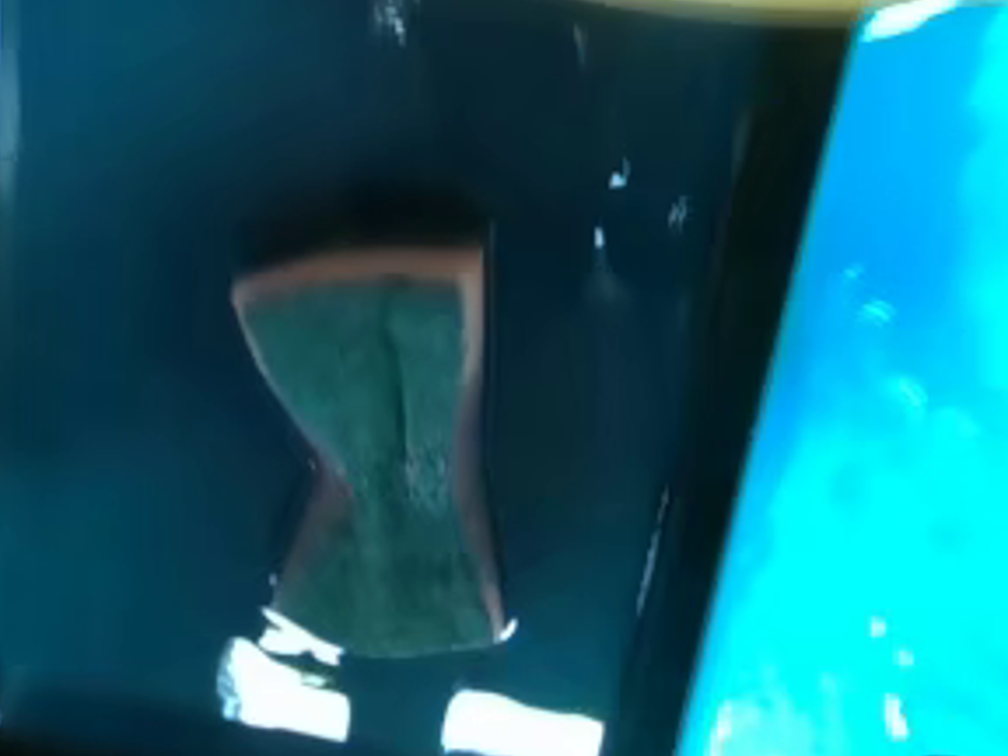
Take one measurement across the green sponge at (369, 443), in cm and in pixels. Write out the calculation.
Actual span ~ 9.3 cm
Edges: (356, 251), (385, 656)
Apparent span = sqrt((385 - 356)**2 + (656 - 251)**2) = 406 px
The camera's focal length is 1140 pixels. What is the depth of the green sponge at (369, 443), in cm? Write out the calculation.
Distance from the camera = focal length * actual span / apparent span = 1140 * 9.3 / 406 = 26.1 cm
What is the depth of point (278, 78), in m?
0.251
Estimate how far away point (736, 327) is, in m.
0.248
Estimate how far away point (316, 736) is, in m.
0.298
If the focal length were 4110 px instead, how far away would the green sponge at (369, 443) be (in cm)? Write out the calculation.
Distance from the camera = focal length * actual span / apparent span = 4110 * 9.3 / 406 = 94.1 cm
